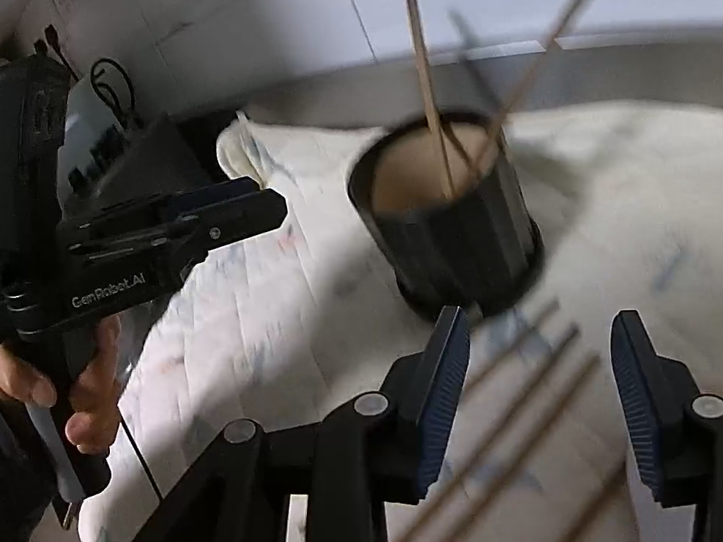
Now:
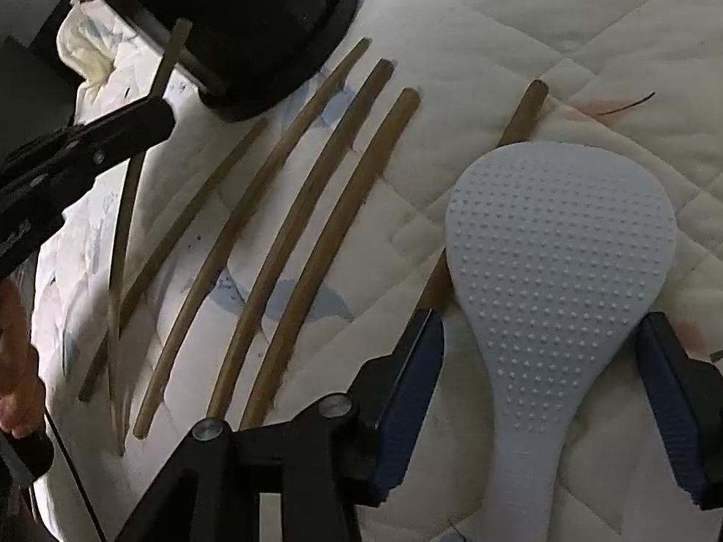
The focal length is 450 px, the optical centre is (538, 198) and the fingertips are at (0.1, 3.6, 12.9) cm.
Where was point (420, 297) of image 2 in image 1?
[596, 488]
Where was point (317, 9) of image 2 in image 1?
[520, 262]
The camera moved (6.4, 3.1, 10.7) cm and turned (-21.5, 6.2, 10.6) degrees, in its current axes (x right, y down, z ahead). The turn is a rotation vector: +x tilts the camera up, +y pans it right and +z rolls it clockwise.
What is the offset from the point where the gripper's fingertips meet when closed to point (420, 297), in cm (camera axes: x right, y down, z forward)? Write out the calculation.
Match in image 1: (596, 488)
Lens distortion: too large to triangulate
Depth ≈ 13.9 cm
Right of the camera ≈ -3.8 cm
Down from the camera ≈ 3.2 cm
From the fingertips = (right, down, depth) - fingertips = (-3.8, 3.2, 13.9) - (0.1, 3.6, 12.9) = (-3.9, -0.4, 1.0) cm
Would the fingertips close on that exact spot? maybe
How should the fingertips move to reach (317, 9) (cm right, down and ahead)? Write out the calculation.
Match in image 1: (520, 262)
Lens distortion: too large to triangulate
Depth ≈ 18.8 cm
Right of the camera ≈ -10.9 cm
Down from the camera ≈ -9.3 cm
From the fingertips = (right, down, depth) - fingertips = (-10.9, -9.3, 18.8) - (0.1, 3.6, 12.9) = (-11.0, -12.9, 5.9) cm
Would the fingertips close on that exact spot? no
